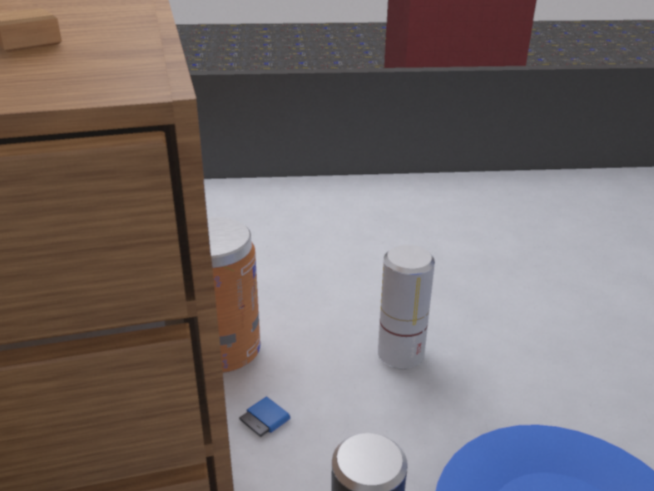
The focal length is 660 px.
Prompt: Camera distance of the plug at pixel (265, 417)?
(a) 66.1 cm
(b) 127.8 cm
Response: a

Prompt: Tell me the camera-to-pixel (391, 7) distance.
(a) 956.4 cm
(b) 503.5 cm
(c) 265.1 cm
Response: c

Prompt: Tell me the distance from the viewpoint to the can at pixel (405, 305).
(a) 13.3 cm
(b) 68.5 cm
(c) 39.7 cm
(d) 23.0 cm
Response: b

